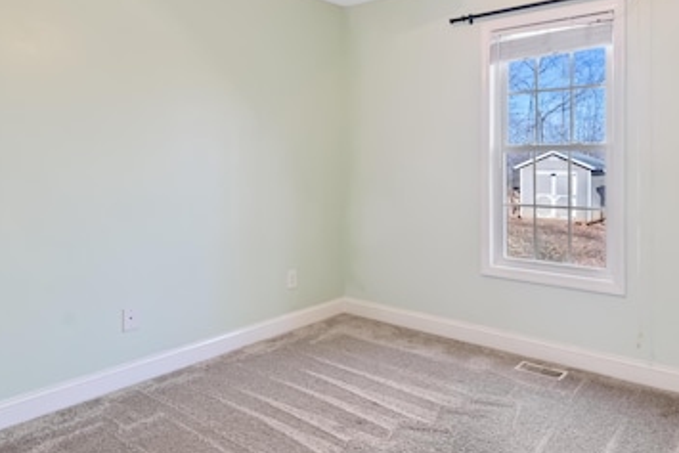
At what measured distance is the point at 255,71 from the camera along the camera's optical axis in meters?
3.40

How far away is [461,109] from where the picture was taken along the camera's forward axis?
129 inches

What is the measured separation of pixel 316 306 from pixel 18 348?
1829 millimetres

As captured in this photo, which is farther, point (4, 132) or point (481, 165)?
point (481, 165)

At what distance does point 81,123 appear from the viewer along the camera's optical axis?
272 centimetres

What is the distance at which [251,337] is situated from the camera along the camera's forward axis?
3553mm

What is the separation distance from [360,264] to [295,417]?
1.62m

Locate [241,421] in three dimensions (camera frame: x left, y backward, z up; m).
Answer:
(0.42, -2.55, -0.87)

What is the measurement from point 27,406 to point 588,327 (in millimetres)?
2833

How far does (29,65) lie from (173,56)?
71cm

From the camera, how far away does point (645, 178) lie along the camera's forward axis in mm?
2538

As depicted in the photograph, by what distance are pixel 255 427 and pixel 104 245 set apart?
1220 millimetres

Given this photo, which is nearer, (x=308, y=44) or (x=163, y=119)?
(x=163, y=119)

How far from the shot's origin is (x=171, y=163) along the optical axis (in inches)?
121

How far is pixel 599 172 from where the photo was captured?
2.77m

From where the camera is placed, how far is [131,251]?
298cm

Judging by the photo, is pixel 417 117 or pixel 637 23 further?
pixel 417 117

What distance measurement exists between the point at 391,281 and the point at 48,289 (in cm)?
209

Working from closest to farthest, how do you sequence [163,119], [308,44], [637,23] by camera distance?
1. [637,23]
2. [163,119]
3. [308,44]

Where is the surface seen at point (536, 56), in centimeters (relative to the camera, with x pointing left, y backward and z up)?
(-120, -291, 104)

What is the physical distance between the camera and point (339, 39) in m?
3.90

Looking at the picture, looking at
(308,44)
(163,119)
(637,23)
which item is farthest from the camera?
(308,44)

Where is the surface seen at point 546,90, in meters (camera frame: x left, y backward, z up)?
(-1.28, -2.96, 0.84)
